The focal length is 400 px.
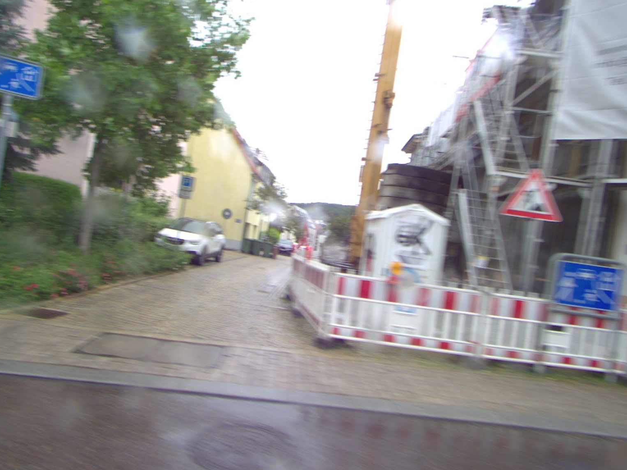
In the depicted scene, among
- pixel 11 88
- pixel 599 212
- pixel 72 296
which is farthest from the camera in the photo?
pixel 599 212

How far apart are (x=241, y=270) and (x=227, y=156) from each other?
16618mm

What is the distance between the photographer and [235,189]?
99.3ft

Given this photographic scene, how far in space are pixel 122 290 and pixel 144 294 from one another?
465mm

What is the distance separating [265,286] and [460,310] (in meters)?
7.37

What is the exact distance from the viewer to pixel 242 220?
30217 millimetres

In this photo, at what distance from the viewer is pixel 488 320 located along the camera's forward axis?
9.15m

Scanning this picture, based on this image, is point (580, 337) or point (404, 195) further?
point (404, 195)

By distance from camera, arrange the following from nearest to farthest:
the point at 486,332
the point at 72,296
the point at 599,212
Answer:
the point at 72,296
the point at 599,212
the point at 486,332

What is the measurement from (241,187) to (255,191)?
137 centimetres

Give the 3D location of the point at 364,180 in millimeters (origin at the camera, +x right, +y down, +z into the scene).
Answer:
(1649, -1722, 13409)

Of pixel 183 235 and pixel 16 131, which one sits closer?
pixel 16 131

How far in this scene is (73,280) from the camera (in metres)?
6.54

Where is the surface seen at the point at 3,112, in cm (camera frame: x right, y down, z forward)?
(-531, -202, 680)

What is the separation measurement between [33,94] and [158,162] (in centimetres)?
299

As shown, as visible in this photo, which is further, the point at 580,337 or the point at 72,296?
the point at 580,337

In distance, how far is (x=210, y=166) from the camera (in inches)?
1195

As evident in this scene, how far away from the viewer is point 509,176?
23.0ft

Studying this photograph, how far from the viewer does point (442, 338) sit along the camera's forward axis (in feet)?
25.1

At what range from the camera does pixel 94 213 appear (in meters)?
10.2

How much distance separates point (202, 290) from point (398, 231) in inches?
209

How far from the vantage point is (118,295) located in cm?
744

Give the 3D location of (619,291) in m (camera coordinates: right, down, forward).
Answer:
(4.33, 0.77, 5.90)
